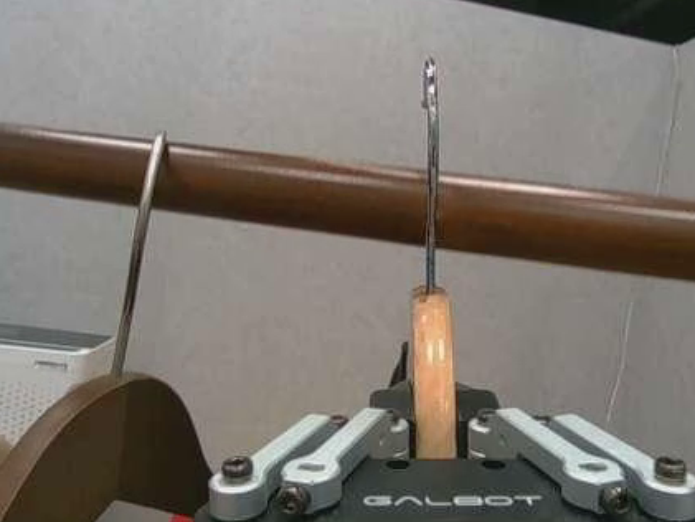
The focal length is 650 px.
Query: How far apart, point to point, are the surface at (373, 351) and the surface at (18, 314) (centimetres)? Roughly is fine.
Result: Best guess: 59 cm.
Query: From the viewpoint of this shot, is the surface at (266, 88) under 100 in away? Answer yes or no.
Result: yes
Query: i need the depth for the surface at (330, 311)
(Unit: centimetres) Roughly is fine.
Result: Estimated at 113 cm.
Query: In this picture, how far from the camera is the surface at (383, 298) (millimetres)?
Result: Maybe 1132 mm.
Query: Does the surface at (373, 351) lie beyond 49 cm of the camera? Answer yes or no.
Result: yes
